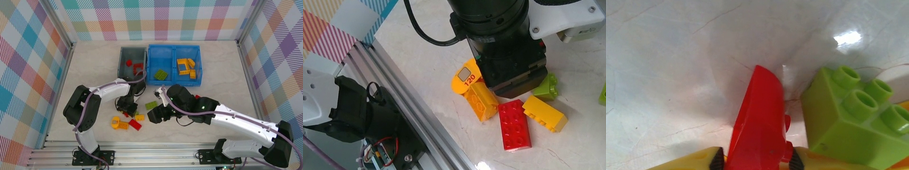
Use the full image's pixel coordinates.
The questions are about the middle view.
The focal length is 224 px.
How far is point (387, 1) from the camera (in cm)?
58.5
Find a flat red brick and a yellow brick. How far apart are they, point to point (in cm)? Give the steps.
Flat red brick: pixel (514, 125), depth ≈ 29.0 cm
Yellow brick: pixel (545, 113), depth ≈ 26.0 cm
Gap in the image plane ≈ 3.3 cm
Depth gap = 29.0 − 26.0 = 3.0 cm
Distance = √(gap in the image plane² + depth gap²) = √(3.3² + 3.0²) = 4.5 cm
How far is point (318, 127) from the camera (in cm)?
30.1
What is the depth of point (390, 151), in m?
0.409
